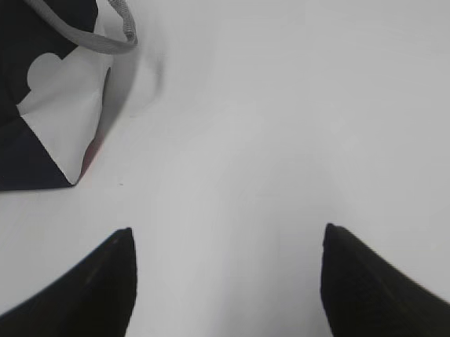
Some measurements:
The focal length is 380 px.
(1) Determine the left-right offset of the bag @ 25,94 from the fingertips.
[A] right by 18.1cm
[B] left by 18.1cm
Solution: B
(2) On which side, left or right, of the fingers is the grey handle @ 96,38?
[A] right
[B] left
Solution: B
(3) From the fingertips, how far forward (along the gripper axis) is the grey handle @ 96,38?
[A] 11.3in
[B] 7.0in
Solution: A
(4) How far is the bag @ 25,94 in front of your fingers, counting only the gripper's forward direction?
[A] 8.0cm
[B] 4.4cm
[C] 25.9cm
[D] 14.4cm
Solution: C
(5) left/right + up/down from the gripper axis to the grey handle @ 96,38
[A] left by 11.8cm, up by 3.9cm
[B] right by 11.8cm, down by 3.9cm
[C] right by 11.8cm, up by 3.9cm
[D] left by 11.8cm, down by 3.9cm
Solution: A
